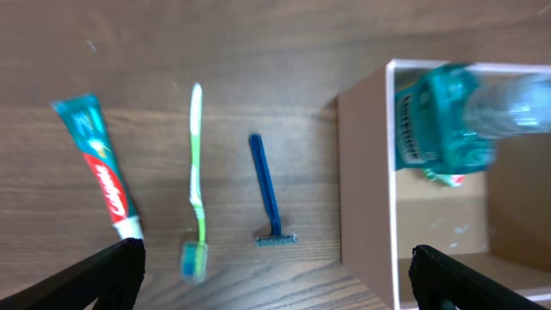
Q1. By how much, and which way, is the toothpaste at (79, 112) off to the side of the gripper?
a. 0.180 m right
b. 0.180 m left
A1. b

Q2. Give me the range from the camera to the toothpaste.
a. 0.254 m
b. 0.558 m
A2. a

